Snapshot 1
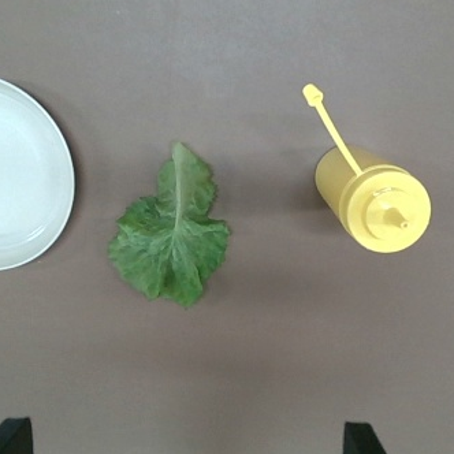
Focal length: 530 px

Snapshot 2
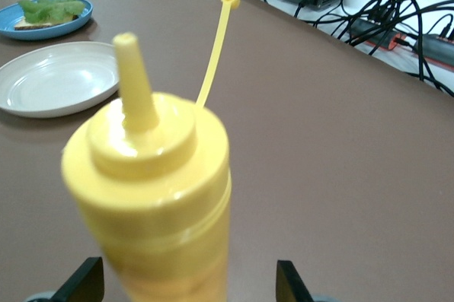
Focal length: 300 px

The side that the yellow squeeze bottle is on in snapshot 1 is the right.
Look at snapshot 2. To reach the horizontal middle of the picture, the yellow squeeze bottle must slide right.
